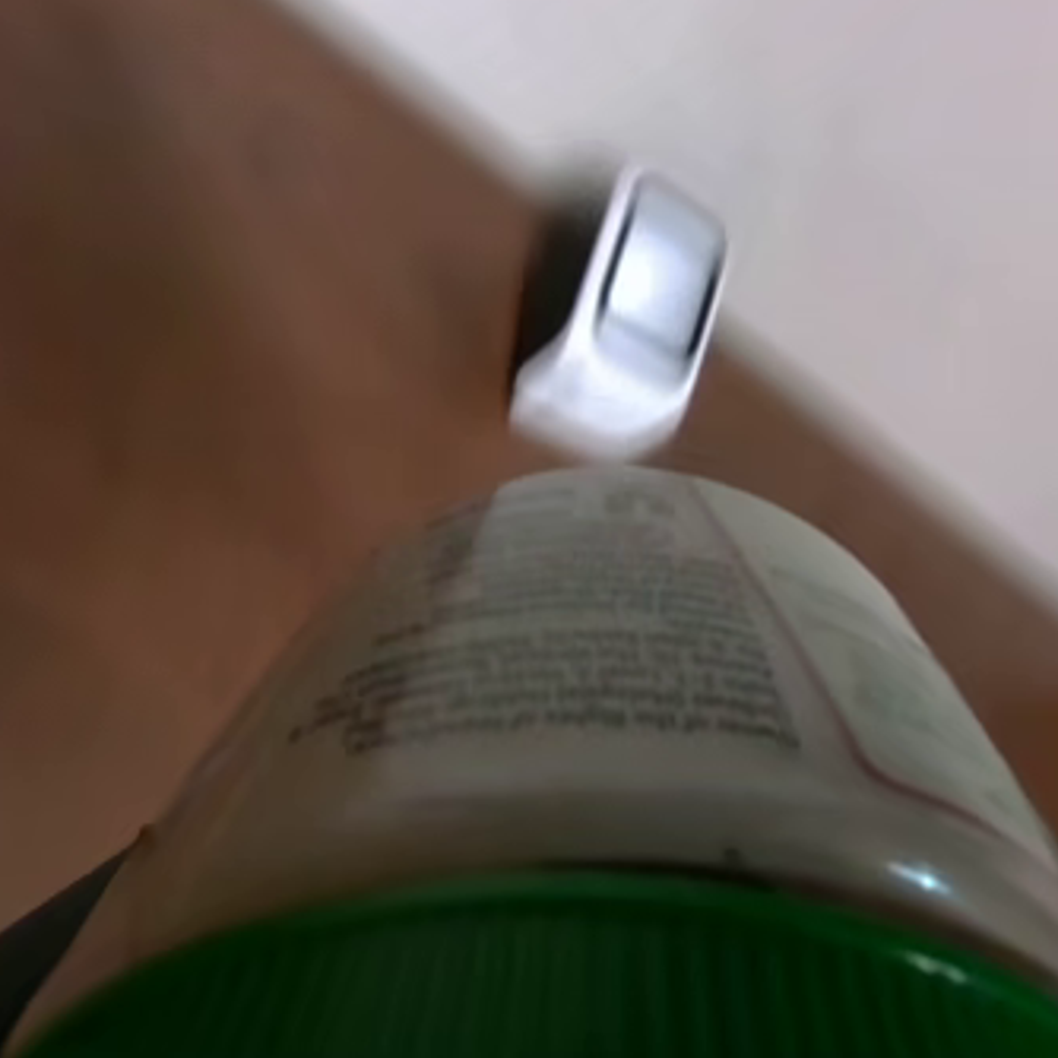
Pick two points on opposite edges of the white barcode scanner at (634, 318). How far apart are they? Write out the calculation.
Physical size: about 10.5 cm
Endpoints: (527, 292), (709, 337)
Apparent size = sqrt((709 - 527)^2 + (337 - 292)^2) = 187 px
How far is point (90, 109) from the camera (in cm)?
43.5
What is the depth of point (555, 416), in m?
0.54
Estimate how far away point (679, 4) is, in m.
0.49
